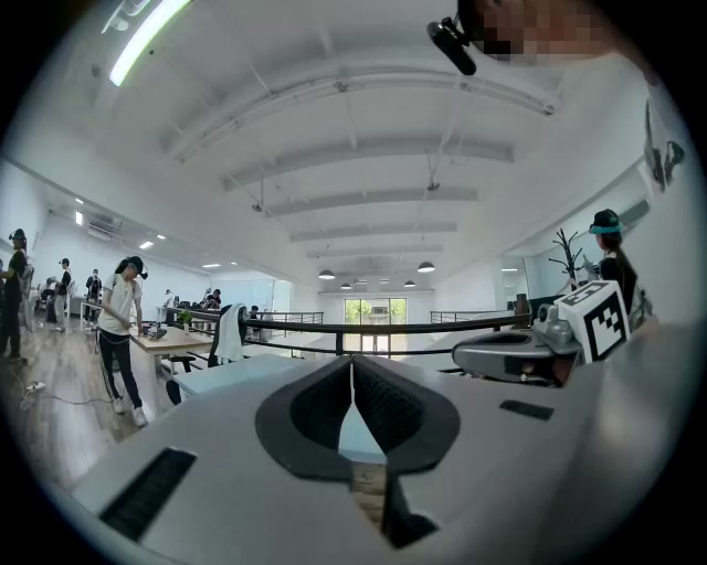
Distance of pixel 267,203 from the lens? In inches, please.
About 152.0 in.

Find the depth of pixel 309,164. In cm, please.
About 252.0 cm.

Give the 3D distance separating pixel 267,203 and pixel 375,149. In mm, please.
About 2999 mm.

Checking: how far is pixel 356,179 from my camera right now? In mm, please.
About 3284 mm.

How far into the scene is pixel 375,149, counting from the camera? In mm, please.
About 2343 mm.

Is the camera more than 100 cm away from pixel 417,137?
Yes.

